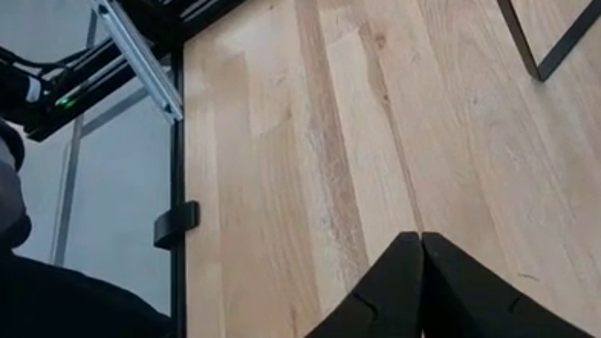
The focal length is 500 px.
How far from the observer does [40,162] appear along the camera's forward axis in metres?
2.70

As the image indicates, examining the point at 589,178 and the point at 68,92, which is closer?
the point at 589,178

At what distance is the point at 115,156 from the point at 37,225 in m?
0.56

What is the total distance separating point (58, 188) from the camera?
8.140 feet

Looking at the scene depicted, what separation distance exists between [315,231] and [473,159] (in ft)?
0.44

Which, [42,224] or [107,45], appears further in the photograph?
[42,224]

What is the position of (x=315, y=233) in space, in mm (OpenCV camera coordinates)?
(13, 50, 390)

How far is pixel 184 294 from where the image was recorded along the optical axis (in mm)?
457

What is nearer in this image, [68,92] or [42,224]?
[68,92]

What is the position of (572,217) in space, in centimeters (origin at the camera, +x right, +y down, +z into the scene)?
(16.2, 2.9, 27.5)

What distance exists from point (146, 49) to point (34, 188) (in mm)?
2383

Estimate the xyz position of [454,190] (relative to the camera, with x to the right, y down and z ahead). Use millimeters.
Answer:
(106, 15, 329)

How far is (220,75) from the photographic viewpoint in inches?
21.33

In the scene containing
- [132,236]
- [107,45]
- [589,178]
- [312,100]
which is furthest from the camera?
[132,236]

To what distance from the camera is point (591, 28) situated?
0.31 metres

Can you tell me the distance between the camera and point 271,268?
1.329 ft

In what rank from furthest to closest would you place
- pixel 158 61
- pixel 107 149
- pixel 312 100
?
pixel 107 149 > pixel 158 61 > pixel 312 100

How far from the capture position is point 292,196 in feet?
1.37

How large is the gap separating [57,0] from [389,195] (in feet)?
11.03

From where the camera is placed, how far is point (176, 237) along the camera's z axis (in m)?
0.49

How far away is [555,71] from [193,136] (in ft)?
1.18

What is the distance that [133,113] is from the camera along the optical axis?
2.32 m

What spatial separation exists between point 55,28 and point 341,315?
3394mm
